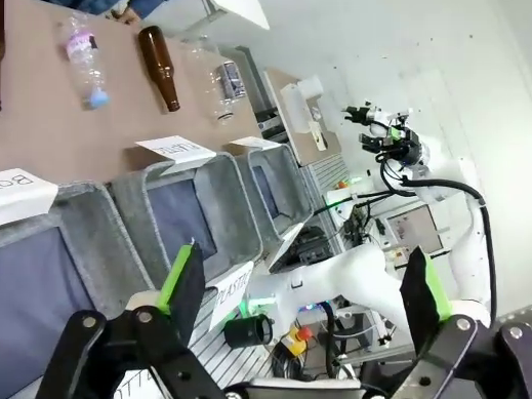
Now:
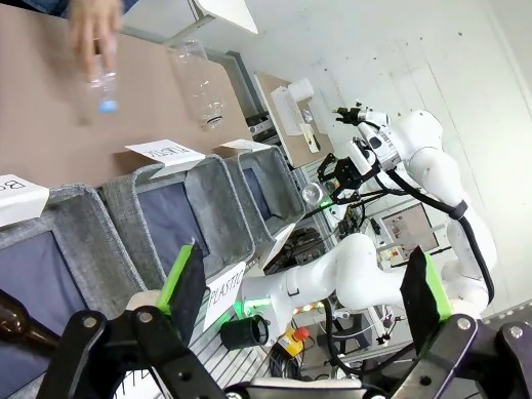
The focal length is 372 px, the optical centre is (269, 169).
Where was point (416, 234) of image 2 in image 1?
[421, 235]
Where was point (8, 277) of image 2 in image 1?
[14, 274]
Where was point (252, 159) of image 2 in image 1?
[262, 157]
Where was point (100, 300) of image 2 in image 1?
[107, 298]
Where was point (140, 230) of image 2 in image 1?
[150, 228]
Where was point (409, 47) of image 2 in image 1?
[420, 48]
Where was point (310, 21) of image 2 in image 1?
[321, 18]
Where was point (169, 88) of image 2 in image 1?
[180, 83]
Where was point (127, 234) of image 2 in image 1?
[136, 232]
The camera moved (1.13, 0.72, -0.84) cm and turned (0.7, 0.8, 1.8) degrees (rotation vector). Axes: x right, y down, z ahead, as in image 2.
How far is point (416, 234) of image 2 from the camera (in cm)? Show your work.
In image 1: (421, 235)
Lens distortion: too large to triangulate
Depth by eye: about 240.5 cm
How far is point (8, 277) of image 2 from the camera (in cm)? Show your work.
In image 1: (14, 274)
Lens distortion: too large to triangulate
Depth by eye: about 35.7 cm
